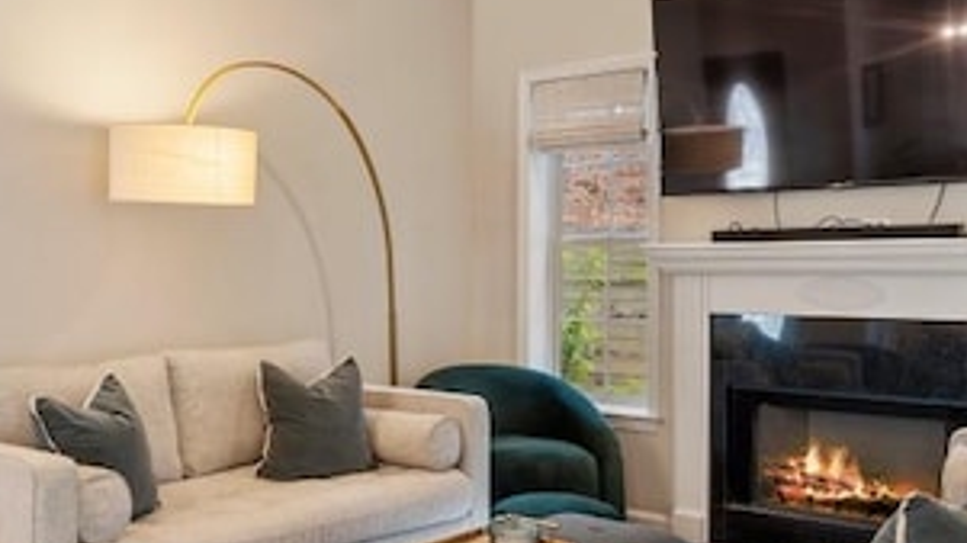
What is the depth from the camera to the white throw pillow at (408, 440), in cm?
394.2
